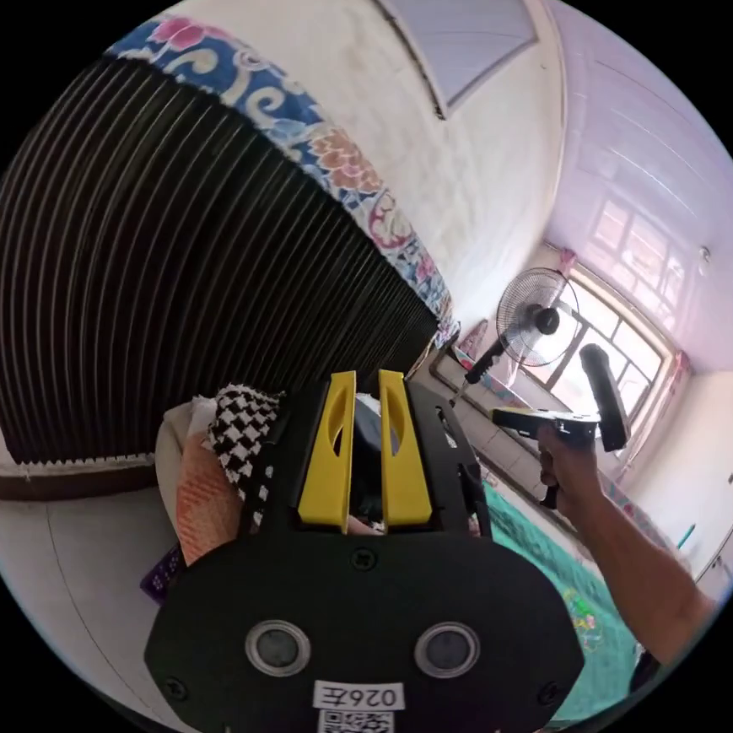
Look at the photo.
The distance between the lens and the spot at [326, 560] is 45 millimeters.
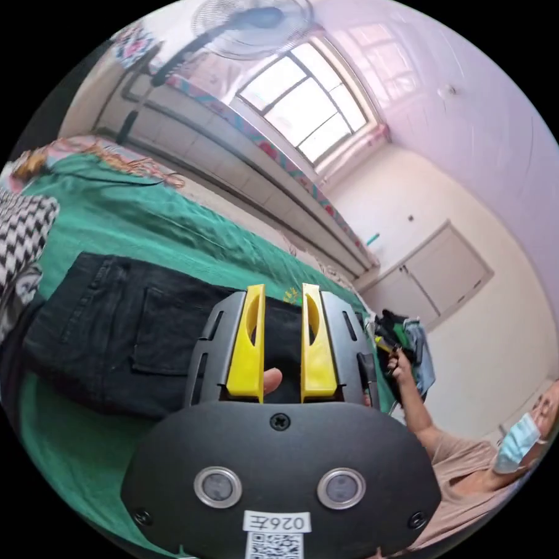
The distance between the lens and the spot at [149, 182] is 472 millimeters.
